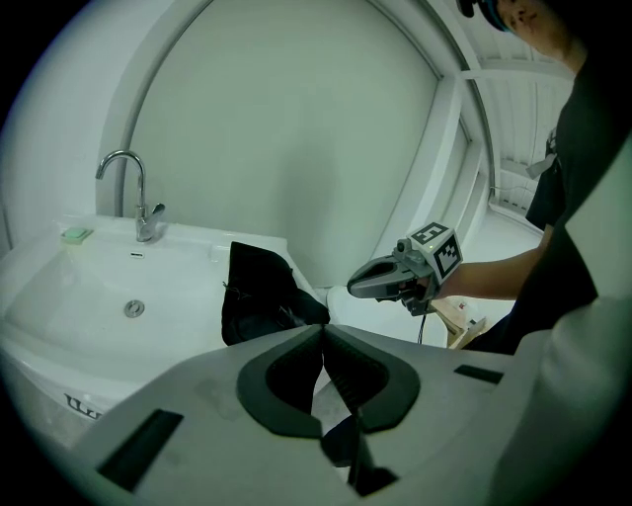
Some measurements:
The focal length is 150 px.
From the viewpoint of this photo, the point at <356, 205> is 0.868m away.
Of the point at <445, 256> and the point at <290, 139>, the camera is farther from the point at <290, 139>.
Depth-wise, the point at <383, 162> exceeds the point at <220, 209> by 0.242m.
The point at <311, 261> is at a depth of 0.914m.
The z-distance from the camera to the point at <416, 209> is 0.900m.
